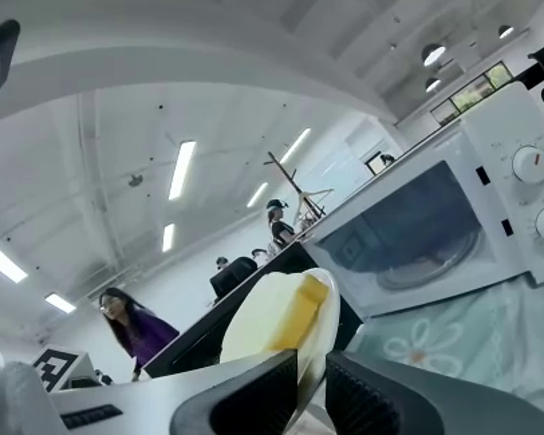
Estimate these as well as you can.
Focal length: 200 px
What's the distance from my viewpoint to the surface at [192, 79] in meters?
1.22

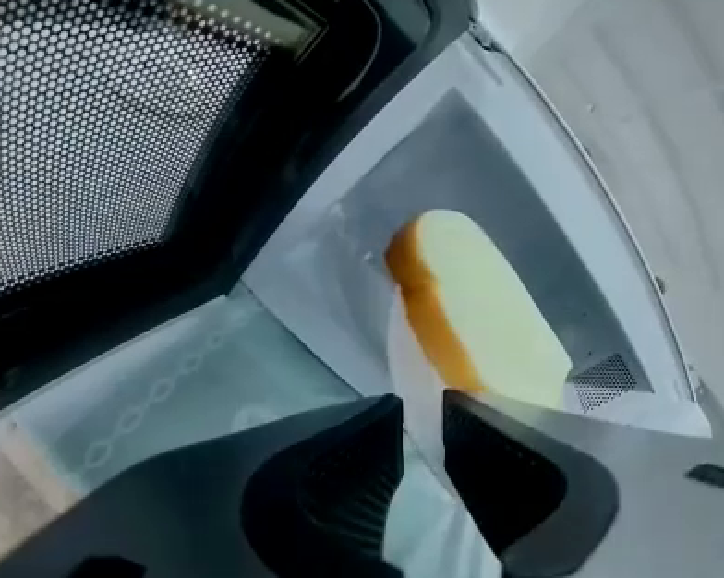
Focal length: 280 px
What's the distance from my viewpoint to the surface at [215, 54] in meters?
0.07

